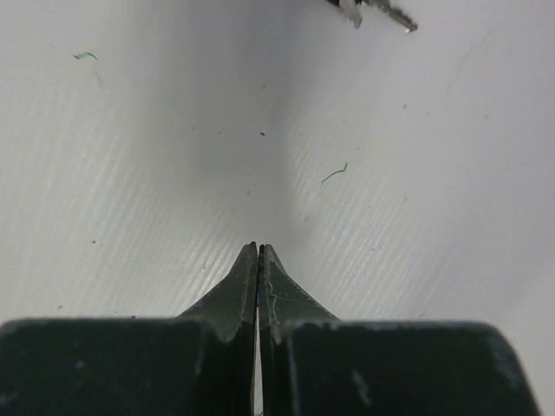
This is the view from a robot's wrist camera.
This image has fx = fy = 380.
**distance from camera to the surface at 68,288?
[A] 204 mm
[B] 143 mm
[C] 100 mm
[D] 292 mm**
A

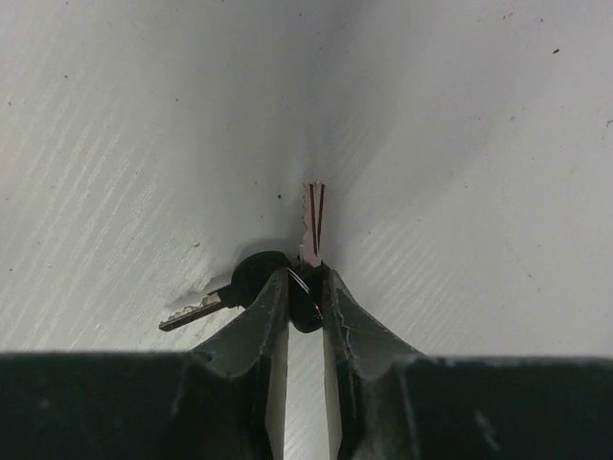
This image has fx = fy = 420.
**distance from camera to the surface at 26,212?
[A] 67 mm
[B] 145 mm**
B

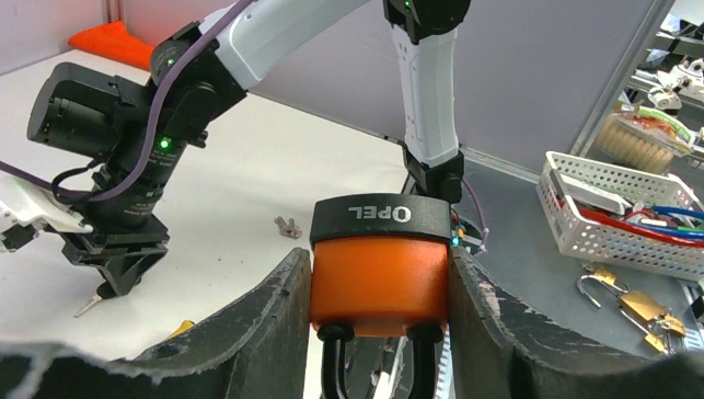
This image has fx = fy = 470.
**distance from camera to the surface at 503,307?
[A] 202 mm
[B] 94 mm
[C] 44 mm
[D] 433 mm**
B

